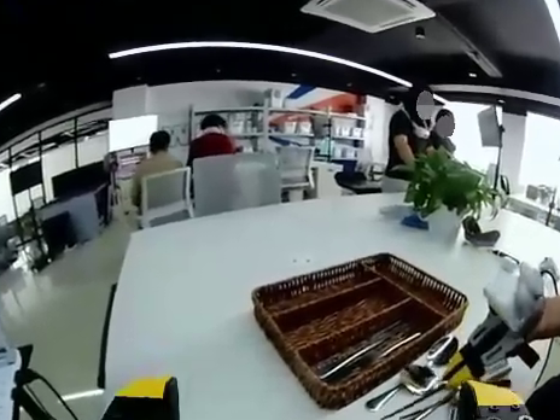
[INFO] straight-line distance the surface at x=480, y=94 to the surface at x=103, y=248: 25 ft
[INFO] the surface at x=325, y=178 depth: 11 ft
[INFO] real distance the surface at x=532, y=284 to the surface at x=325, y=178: 11 ft
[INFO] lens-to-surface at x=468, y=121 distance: 15 ft
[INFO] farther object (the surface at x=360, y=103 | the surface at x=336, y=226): The surface at x=360, y=103
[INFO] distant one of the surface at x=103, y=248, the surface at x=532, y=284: The surface at x=103, y=248
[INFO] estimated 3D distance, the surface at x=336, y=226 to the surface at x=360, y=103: 21 ft
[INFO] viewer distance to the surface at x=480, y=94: 13 ft
